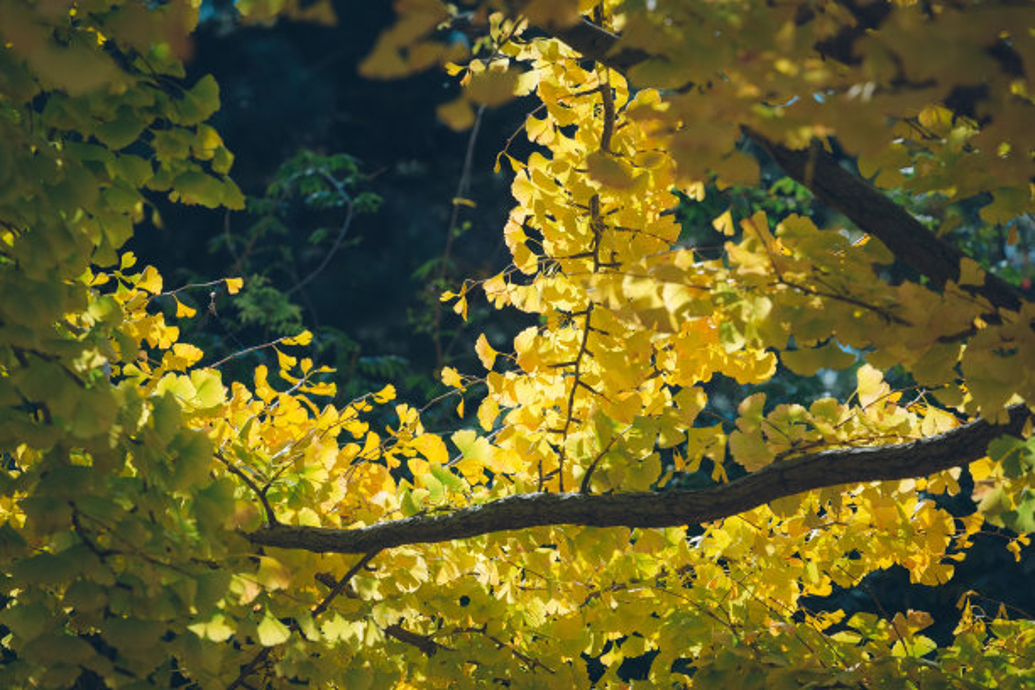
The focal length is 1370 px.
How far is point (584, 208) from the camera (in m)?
2.805
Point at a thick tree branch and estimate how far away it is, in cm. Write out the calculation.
Location: (660, 501)
Edge pixels: (254, 542), (1018, 433)
Apparent size = sqrt((1018 - 254)**2 + (542 - 433)**2) = 772 px
Actual size ~ 145.0 cm
Distance = focal length * actual size / apparent size = 1370 * 145.0 / 772 = 257.3 cm
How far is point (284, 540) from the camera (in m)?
2.703
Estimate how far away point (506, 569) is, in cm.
295.6
